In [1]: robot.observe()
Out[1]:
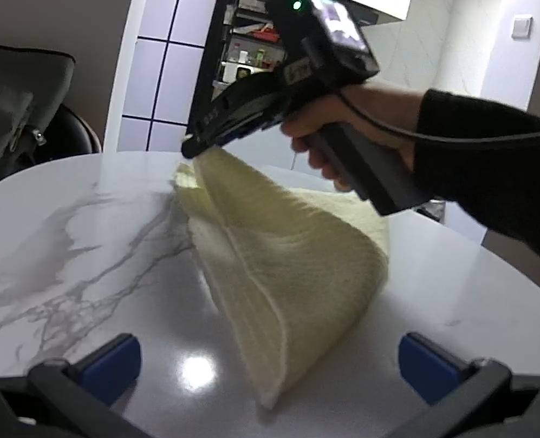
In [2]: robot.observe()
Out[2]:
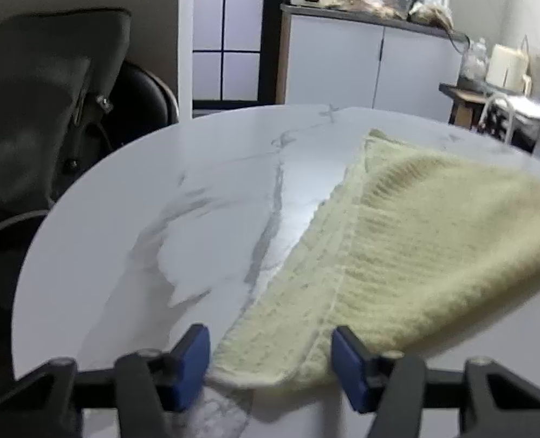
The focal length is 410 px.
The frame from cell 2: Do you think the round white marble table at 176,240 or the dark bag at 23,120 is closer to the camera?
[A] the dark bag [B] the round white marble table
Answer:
[B]
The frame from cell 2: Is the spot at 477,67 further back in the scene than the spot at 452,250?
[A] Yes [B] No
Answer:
[A]
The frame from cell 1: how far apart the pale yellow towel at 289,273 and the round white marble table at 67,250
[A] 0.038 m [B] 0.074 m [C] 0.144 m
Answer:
[C]
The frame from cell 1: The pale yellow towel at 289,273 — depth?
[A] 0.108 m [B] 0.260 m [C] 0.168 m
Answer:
[B]
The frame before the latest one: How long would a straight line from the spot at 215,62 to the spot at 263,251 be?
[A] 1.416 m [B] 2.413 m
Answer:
[B]
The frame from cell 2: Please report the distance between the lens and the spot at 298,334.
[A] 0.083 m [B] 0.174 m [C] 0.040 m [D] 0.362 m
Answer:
[B]
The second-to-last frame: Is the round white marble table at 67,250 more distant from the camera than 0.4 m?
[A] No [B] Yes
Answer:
[A]
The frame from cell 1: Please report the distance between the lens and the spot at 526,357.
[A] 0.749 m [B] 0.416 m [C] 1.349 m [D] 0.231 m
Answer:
[D]
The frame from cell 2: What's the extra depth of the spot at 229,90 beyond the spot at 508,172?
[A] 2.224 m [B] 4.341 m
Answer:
[A]
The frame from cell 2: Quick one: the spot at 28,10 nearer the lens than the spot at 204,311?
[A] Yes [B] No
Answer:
[B]
